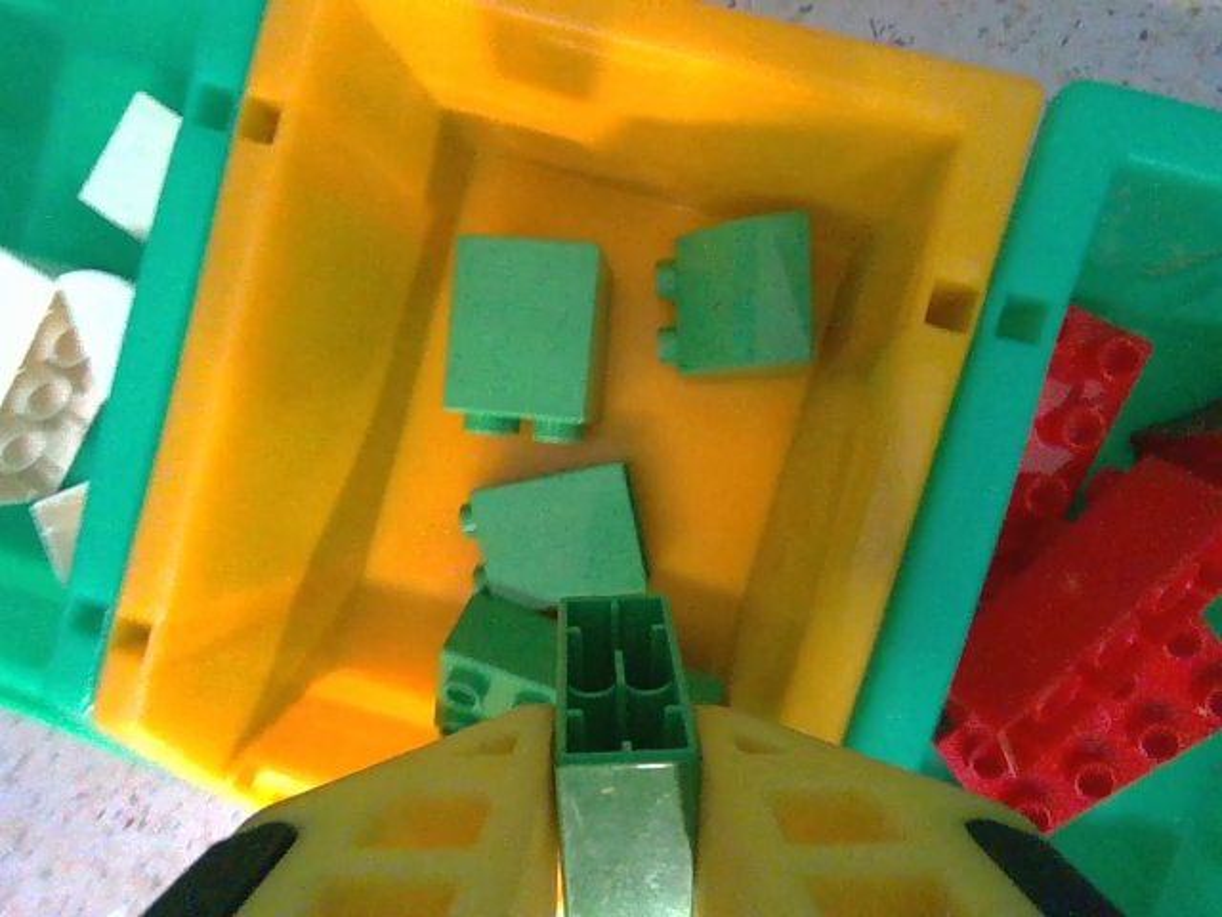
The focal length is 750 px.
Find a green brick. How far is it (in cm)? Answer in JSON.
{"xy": [558, 535], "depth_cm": 17.9}
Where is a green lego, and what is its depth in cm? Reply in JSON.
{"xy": [739, 281], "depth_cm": 16.1}
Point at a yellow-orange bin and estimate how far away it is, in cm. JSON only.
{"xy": [298, 587], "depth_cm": 16.8}
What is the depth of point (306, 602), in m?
0.17
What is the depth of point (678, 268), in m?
0.17
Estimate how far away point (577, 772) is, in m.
0.08
